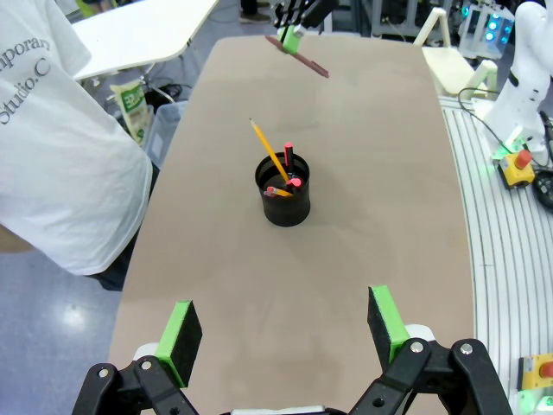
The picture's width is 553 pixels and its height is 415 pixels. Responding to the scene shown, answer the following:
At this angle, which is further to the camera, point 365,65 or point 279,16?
point 365,65

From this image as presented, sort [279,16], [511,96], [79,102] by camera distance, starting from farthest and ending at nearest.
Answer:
[511,96]
[79,102]
[279,16]

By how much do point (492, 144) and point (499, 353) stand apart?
560 mm

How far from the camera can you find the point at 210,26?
8.511 ft

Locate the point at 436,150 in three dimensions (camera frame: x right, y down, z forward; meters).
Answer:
(0.326, -0.131, 0.580)

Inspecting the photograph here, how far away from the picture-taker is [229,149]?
625 mm

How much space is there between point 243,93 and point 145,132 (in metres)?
1.343

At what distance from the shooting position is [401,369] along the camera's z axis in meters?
0.084

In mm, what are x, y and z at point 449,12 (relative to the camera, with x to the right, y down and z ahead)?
(1372, -1612, 1868)

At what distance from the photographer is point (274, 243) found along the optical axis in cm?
52.2

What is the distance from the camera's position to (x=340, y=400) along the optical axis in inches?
15.55

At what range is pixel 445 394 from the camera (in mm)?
88

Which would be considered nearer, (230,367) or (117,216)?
(230,367)

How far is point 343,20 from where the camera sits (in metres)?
2.367

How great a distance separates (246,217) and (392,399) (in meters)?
0.486

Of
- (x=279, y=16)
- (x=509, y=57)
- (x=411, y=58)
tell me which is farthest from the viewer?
(x=509, y=57)

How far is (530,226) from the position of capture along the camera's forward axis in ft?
2.009

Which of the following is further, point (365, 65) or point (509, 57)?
point (509, 57)

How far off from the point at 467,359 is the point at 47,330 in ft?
6.802

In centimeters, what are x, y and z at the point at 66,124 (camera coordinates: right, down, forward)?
(-40.1, -16.8, 48.0)

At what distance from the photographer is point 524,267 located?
1.865 feet

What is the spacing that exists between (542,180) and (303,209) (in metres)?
0.719

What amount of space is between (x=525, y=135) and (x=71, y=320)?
2.185m
